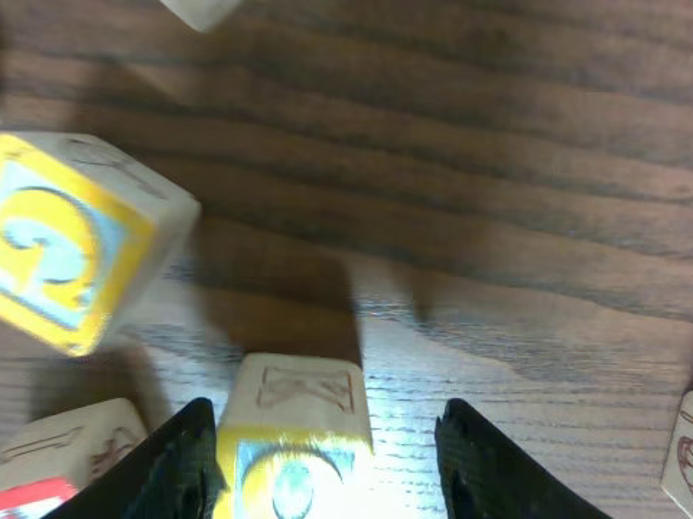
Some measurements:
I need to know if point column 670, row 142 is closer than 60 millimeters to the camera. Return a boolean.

false

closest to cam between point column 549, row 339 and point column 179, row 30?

point column 179, row 30

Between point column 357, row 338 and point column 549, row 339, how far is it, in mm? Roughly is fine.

48 millimeters

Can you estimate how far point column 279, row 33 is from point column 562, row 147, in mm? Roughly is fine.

67 millimeters

